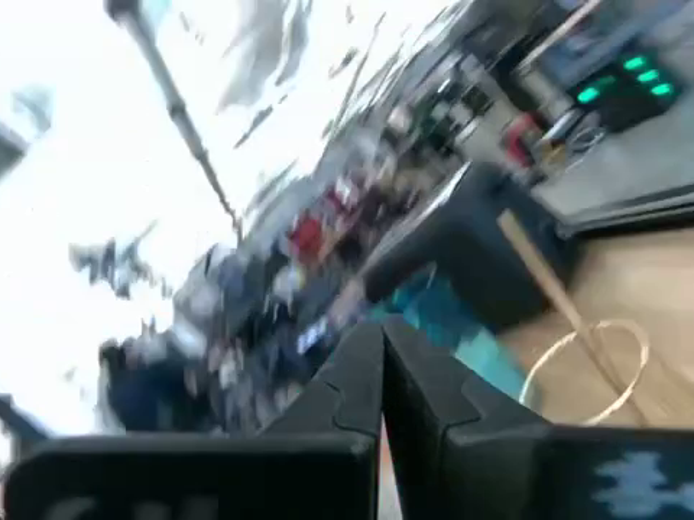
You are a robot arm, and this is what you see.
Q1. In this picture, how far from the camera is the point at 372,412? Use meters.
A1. Its depth is about 0.06 meters.

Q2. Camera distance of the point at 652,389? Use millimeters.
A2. 355 millimeters.

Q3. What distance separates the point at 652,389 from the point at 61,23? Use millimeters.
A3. About 3174 millimeters.

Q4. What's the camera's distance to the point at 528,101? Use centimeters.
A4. The camera is 445 centimeters from the point at 528,101.

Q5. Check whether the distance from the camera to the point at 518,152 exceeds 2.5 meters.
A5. yes

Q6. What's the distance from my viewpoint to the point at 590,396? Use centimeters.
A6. Roughly 40 centimeters from the viewpoint.

